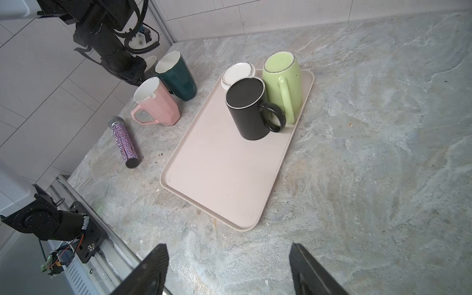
- Suppose the camera were aimed squarely at the pale mug located at (153, 98). Which way, right or left, should it pan to center the green mug located at (281, 72)? Format: JSON
- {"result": "right"}
- In an unaltered print of this photo, which half, right or left, should you tell a friend to check for the glittery purple microphone? Format: JSON
- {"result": "left"}
- With sorted(objs, key=lambda o: -o.x), would the pale mug located at (153, 98) appear before or after a detection at the image's centre column? Format: JSON
- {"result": "after"}
- If the image were mistakenly rotated a full 360 degrees, which side of centre would the glittery purple microphone land on, right or left? Format: JSON
- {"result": "left"}
- In a depth image where larger numbers mean farther from the camera, which would have the larger value, the black mug located at (246, 94) or the glittery purple microphone? Format: JSON
- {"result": "the glittery purple microphone"}
